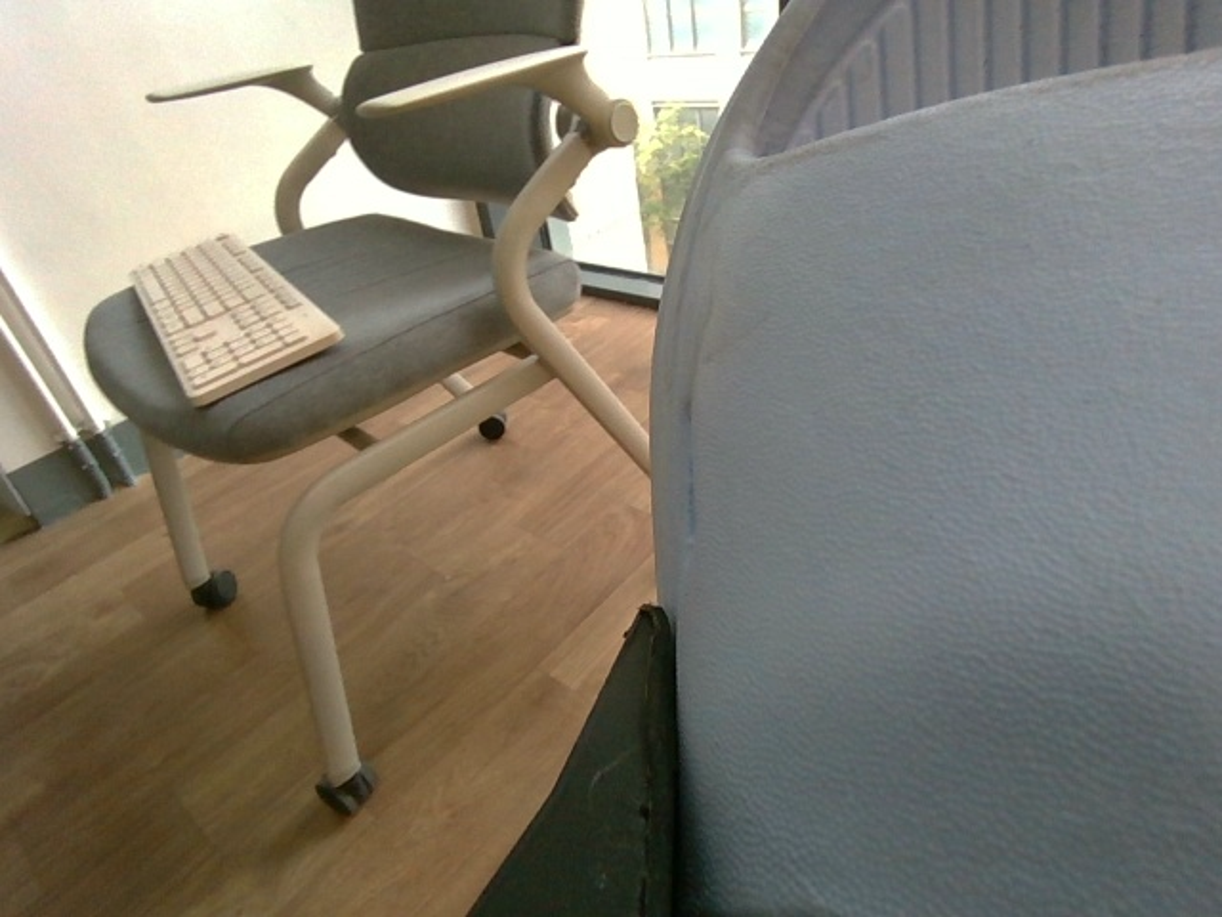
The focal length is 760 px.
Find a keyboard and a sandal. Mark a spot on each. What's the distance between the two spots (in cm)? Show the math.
Keyboard: at (231, 316), depth ≈ 67.7 cm
Sandal: at (955, 497), depth ≈ 6.3 cm
Difference across the image ≈ 39.1 cm
Depth difference = 67.7 - 6.3 = 61.4 cm
Distance = √(difference across the image² + depth difference²) = √(39.1² + 61.4²) = 72.8 cm
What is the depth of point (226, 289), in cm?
73.1
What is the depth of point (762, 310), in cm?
7.9
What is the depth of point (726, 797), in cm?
6.9
